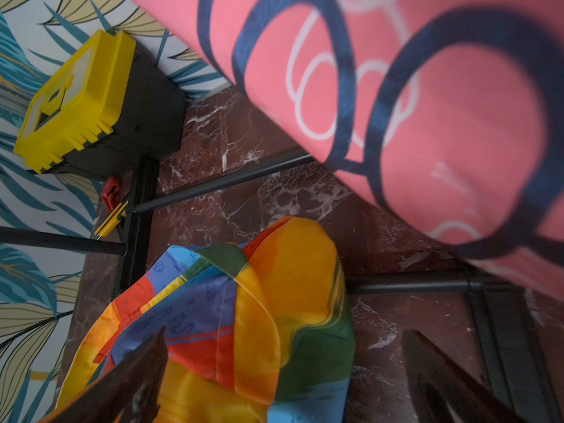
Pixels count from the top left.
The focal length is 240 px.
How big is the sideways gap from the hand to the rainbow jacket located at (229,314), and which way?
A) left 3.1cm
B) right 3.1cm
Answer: A)
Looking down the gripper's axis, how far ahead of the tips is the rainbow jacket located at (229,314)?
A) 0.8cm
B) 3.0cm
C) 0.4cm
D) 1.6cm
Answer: B)
